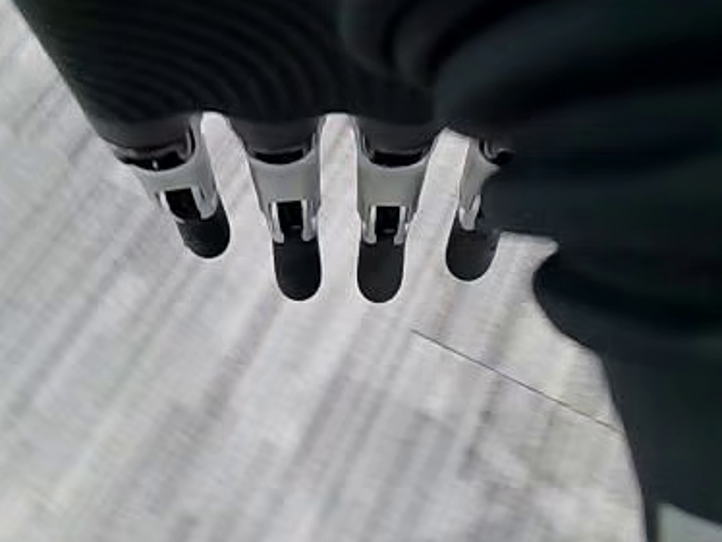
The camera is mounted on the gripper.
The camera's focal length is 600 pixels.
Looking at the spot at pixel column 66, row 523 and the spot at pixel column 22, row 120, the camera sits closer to the spot at pixel column 66, row 523.
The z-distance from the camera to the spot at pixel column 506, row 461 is 57 cm.
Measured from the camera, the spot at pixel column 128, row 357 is 56 cm away.
